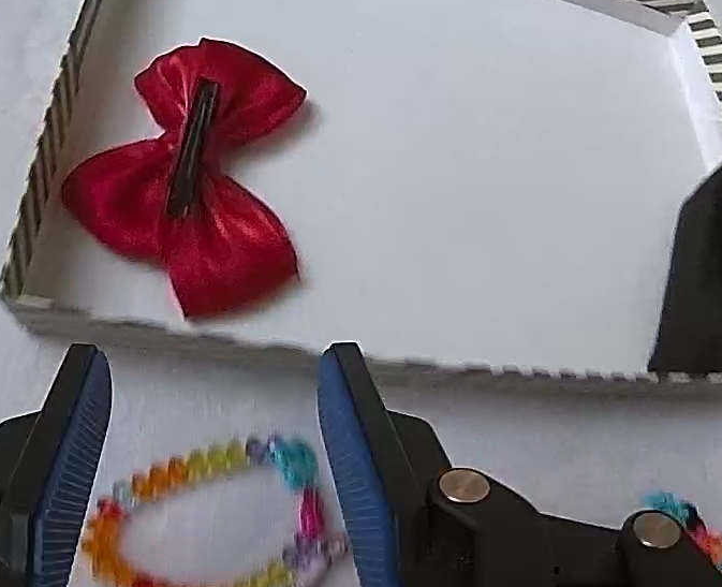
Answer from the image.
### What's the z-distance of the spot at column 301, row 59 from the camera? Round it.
From the viewpoint of this photo, the spot at column 301, row 59 is 27 centimeters away.

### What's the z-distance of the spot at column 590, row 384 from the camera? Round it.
From the viewpoint of this photo, the spot at column 590, row 384 is 23 centimeters away.

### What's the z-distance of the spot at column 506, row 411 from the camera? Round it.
From the viewpoint of this photo, the spot at column 506, row 411 is 24 centimeters away.

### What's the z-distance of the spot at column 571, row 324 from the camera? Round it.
From the viewpoint of this photo, the spot at column 571, row 324 is 27 centimeters away.

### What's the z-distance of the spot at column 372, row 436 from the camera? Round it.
From the viewpoint of this photo, the spot at column 372, row 436 is 10 centimeters away.

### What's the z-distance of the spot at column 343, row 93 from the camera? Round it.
From the viewpoint of this photo, the spot at column 343, row 93 is 27 centimeters away.

